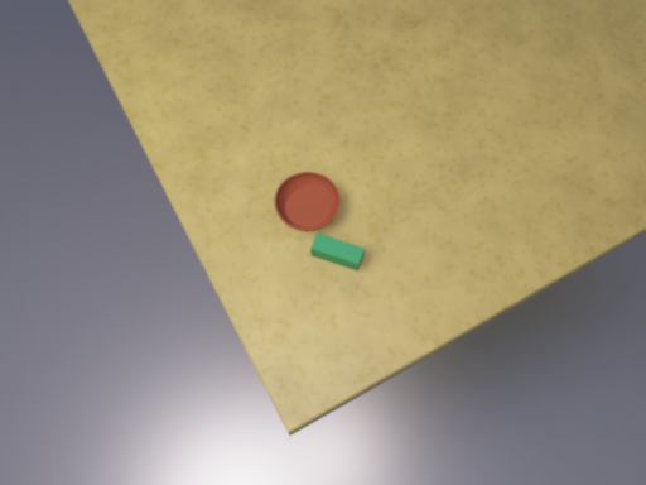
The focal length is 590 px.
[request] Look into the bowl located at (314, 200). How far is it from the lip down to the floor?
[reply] Approx. 2 centimetres.
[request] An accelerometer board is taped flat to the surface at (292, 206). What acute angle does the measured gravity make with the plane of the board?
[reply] Approx. 88°.
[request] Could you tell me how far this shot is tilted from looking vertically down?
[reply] Approx. 25°.
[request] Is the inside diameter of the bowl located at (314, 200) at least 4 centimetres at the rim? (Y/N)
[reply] Y.
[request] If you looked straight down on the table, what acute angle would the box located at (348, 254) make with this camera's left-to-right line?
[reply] Approx. 20°.
